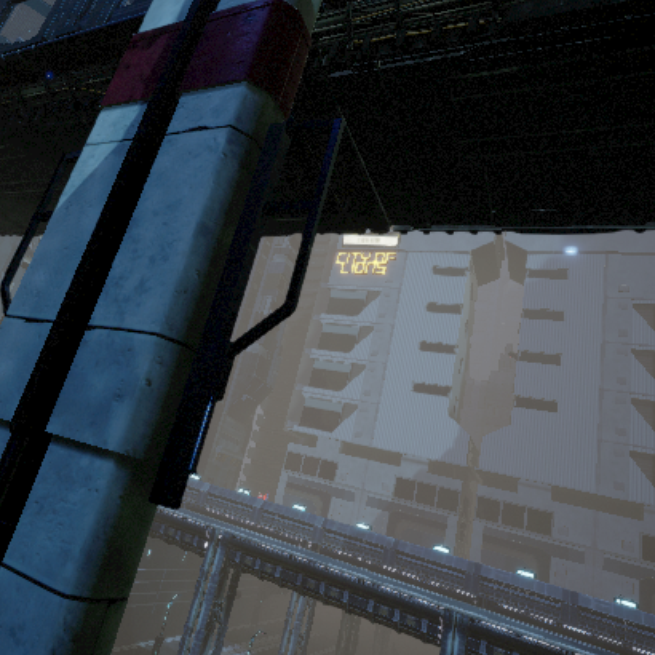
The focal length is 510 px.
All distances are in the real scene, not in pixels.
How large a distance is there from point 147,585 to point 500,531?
4000 centimetres

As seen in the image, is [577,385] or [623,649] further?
[577,385]

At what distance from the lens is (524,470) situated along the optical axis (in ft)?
212

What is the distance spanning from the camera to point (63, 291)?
433 centimetres

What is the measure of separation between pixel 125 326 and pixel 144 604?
49.5 m

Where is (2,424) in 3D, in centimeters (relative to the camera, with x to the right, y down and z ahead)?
(-274, 81, 402)

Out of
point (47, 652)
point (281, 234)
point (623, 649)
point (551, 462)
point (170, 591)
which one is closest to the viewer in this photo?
point (47, 652)

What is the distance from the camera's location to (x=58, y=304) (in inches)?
169

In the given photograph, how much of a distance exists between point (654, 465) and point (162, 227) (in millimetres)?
69540

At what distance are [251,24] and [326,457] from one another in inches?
2798

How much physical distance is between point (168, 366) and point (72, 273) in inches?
58.2

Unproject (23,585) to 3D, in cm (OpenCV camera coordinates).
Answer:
(-210, 177, 336)

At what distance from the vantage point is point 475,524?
64187 millimetres

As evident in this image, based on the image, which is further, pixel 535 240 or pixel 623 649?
pixel 535 240

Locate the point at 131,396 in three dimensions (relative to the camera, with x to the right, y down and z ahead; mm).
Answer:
(-1443, 505, 3610)

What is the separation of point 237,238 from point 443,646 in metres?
27.2

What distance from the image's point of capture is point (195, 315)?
396 centimetres

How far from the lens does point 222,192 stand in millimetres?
4261

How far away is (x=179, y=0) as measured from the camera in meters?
5.59

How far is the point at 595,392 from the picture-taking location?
215 feet

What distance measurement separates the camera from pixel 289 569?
29.7 metres

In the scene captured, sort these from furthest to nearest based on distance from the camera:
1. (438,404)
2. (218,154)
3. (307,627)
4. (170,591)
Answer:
(438,404) > (170,591) > (307,627) > (218,154)

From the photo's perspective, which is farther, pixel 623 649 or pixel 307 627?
pixel 307 627
